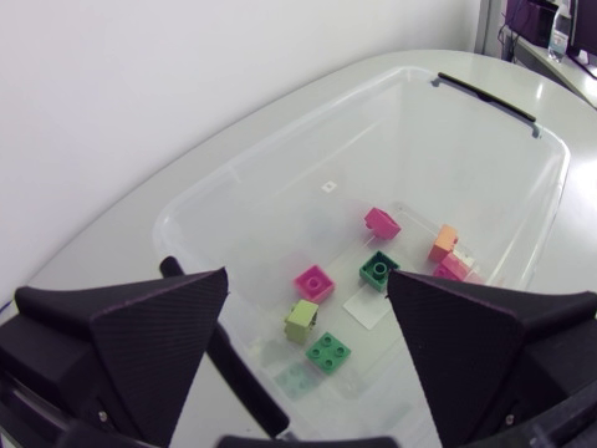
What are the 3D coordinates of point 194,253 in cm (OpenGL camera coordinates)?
(-7.1, -2.1, -18.3)

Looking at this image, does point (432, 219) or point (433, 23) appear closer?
point (432, 219)

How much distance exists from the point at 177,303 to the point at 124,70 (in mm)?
445

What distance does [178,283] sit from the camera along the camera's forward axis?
74 mm

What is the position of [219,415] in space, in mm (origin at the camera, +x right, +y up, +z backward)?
(-83, -202, -239)

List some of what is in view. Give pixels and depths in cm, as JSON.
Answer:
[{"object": "lime brick", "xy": [301, 320], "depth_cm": 24.8}]

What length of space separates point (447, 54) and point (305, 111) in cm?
51.6

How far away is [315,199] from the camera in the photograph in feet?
0.829

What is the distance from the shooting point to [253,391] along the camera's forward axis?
3.79 inches

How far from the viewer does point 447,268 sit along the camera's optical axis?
0.866ft

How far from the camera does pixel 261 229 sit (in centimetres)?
22.6

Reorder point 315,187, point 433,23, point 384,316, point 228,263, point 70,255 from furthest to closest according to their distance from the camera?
1. point 433,23
2. point 70,255
3. point 384,316
4. point 315,187
5. point 228,263

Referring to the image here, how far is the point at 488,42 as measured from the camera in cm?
60.2

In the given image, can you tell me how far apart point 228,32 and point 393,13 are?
52.1cm

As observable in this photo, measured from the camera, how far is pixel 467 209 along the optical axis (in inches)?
11.34

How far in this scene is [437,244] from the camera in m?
0.284

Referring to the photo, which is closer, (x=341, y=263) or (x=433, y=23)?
(x=341, y=263)

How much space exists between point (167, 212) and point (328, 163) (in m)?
0.140
